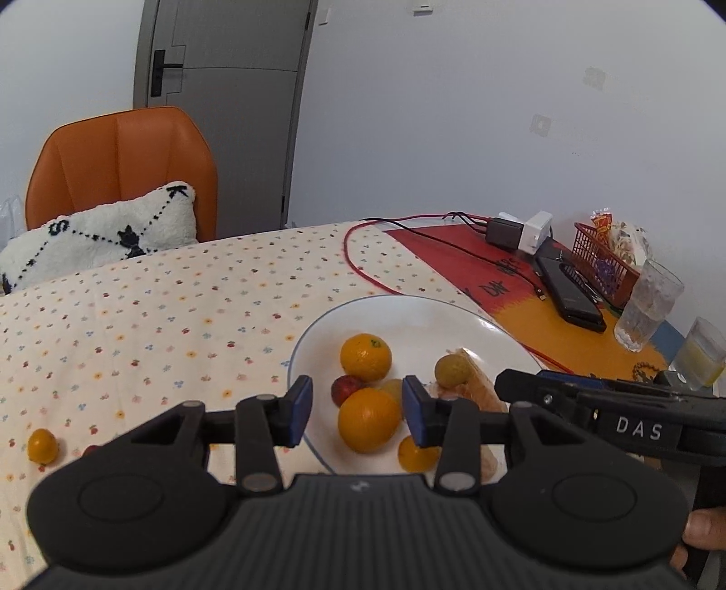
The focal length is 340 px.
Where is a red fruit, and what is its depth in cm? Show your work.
Position in the image: (344, 385)
Edges: (332, 397), (356, 377)
Size in pixels = √((356 − 332)² + (397 − 377)²) = 31 px
Actual size ≈ 2.2 cm
Depth = focal length × actual size ÷ size in pixels = 340 × 2.2 ÷ 31 = 24.1 cm
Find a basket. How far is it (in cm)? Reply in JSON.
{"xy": [593, 259], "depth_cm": 53.3}
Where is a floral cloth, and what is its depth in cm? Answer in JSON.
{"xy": [102, 349], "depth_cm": 23.3}
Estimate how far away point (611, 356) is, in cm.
35.7
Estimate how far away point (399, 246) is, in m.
0.47
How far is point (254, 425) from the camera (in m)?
0.09
